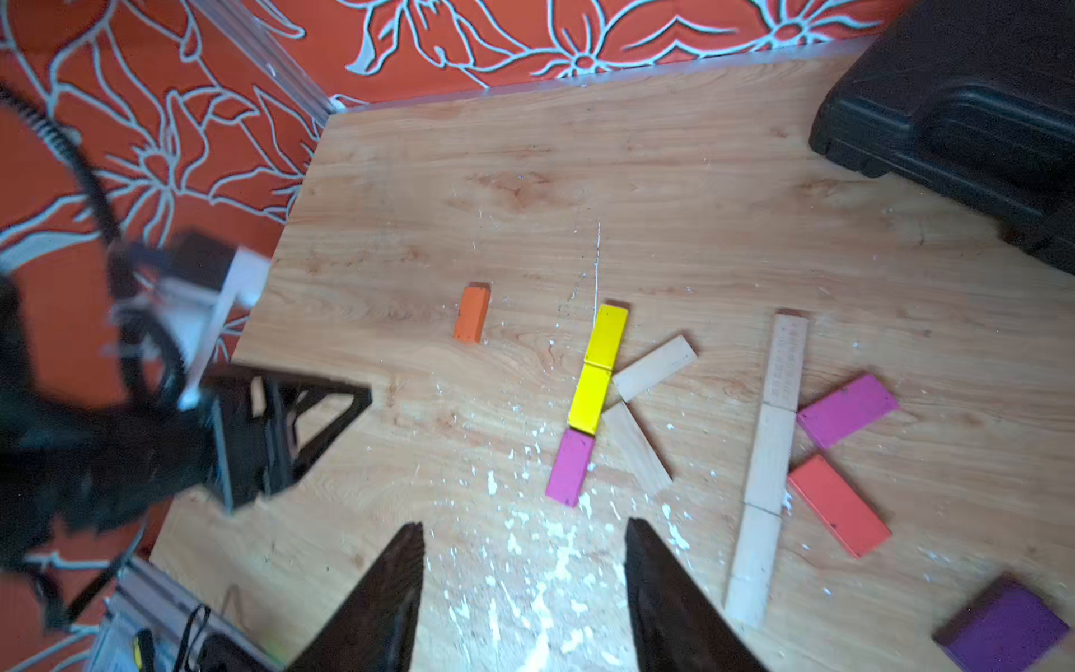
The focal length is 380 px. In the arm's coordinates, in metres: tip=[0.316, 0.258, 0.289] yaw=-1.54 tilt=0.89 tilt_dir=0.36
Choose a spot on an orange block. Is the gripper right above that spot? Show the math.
Orange block: at (841, 509)
Spot straight below the gripper: (643, 502)
Error right in the picture ≈ 0.141 m
Error up in the picture ≈ 0.000 m
Picture right, in the arm's axes = (cos(yaw), sin(yaw)) = (cos(-1.54), sin(-1.54)) = (0.031, -1.000)
Picture up, in the arm's axes = (-sin(yaw), cos(yaw)) = (1.000, 0.031)
Move = error right * picture right + error up * picture up = 0.141 * (0.031, -1.000) + 0.000 * (1.000, 0.031) = (0.004, -0.141) m
New position = tip + move = (0.316, 0.258) + (0.004, -0.141) = (0.320, 0.117) m
Distance to move = sqrt(0.004^2 + (-0.141)^2) = 0.141 m
Lined up (within 0.02 m)? 0.141 >= 0.02, so no
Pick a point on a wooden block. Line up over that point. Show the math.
Wooden block: at (621, 428)
Spot straight below the gripper: (643, 502)
Error right in the picture ≈ -0.011 m
Error up in the picture ≈ 0.059 m
Picture right, in the arm's axes = (cos(yaw), sin(yaw)) = (cos(-1.54), sin(-1.54)) = (0.031, -1.000)
Picture up, in the arm's axes = (-sin(yaw), cos(yaw)) = (1.000, 0.031)
Move = error right * picture right + error up * picture up = -0.011 * (0.031, -1.000) + 0.059 * (1.000, 0.031) = (0.059, 0.013) m
New position = tip + move = (0.316, 0.258) + (0.059, 0.013) = (0.375, 0.271) m
Distance to move = sqrt(0.059^2 + 0.013^2) = 0.060 m
Lined up already (within 0.02 m)? 0.060 >= 0.02, so no
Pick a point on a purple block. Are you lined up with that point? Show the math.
Purple block: at (860, 402)
Spot straight below the gripper: (643, 502)
Error right in the picture ≈ 0.169 m
Error up in the picture ≈ 0.071 m
Picture right, in the arm's axes = (cos(yaw), sin(yaw)) = (cos(-1.54), sin(-1.54)) = (0.031, -1.000)
Picture up, in the arm's axes = (-sin(yaw), cos(yaw)) = (1.000, 0.031)
Move = error right * picture right + error up * picture up = 0.169 * (0.031, -1.000) + 0.071 * (1.000, 0.031) = (0.076, -0.167) m
New position = tip + move = (0.316, 0.258) + (0.076, -0.167) = (0.392, 0.091) m
Distance to move = sqrt(0.076^2 + (-0.167)^2) = 0.183 m
Lined up (within 0.02 m)? 0.183 >= 0.02, so no
